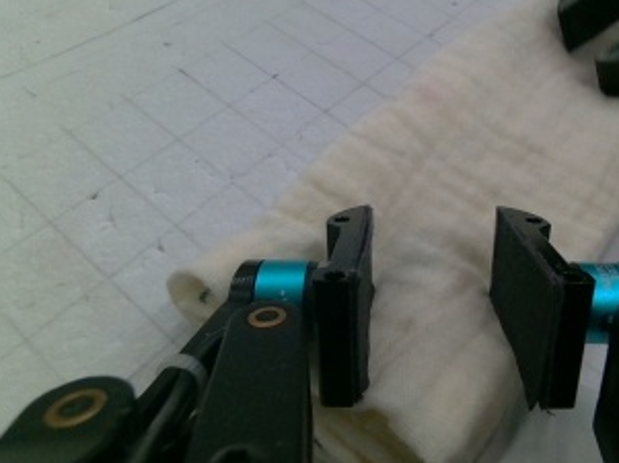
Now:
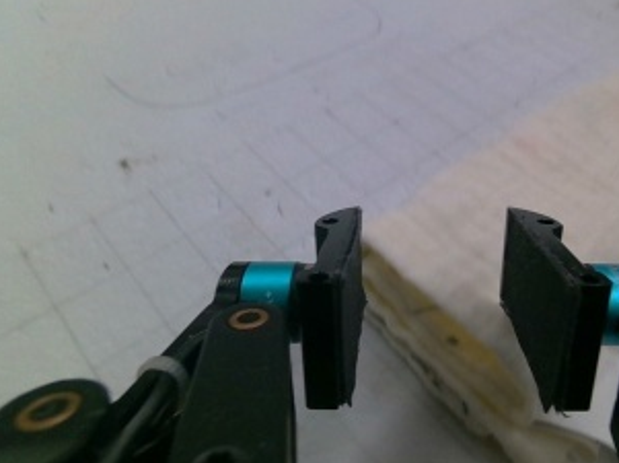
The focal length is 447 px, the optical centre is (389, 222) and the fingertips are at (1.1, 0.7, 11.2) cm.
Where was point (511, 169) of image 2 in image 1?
[419, 134]
